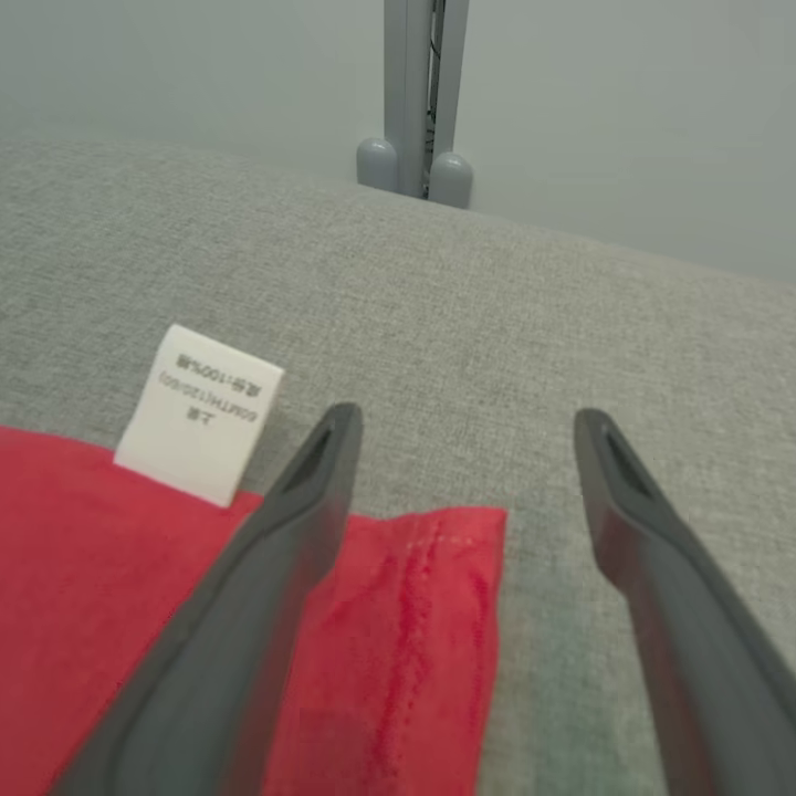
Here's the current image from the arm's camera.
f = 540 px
The physical width of the care label comes out to 26 mm.
